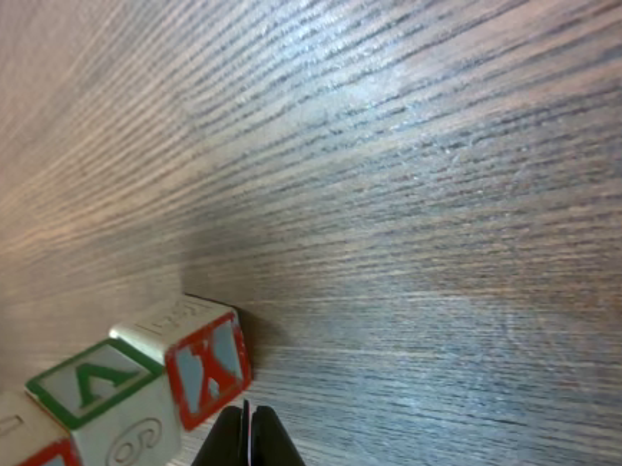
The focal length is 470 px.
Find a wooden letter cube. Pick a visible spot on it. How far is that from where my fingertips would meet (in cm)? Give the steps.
Where the fingertips would meet: pixel (248, 427), depth ≈ 9.5 cm
Wooden letter cube: pixel (102, 392), depth ≈ 12.3 cm
Forward = object depth − fingertip depth = 12.3 − 9.5 = 2.8 cm
Right of the fingertips ≈ -3.9 cm
Down from the fingertips ≈ 0.1 cm
Total distance = √(forward² + right² + down²) = √(2.8² + (-3.9)² + 0.1²) = 4.8 cm
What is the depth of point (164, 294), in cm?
18.1
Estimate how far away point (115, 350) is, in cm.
13.9
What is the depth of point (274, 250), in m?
0.13
